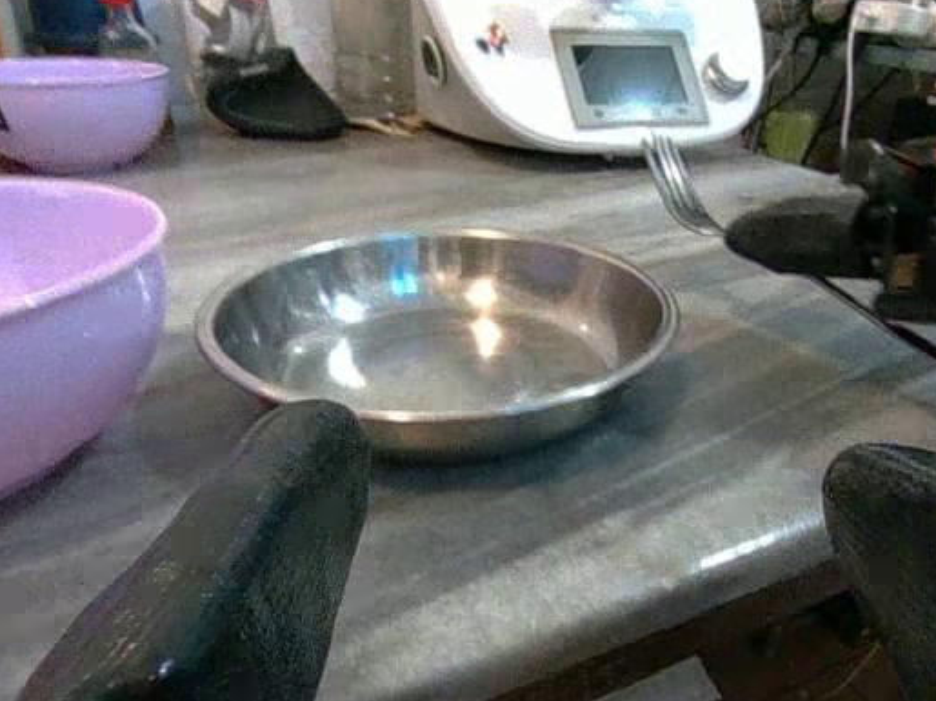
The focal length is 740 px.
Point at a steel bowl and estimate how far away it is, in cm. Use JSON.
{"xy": [469, 345], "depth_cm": 28.5}
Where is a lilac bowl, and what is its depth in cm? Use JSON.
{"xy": [53, 364], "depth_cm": 17.2}
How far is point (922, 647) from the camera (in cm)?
8.1
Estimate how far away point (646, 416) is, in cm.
25.1
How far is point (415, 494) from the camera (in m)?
0.210
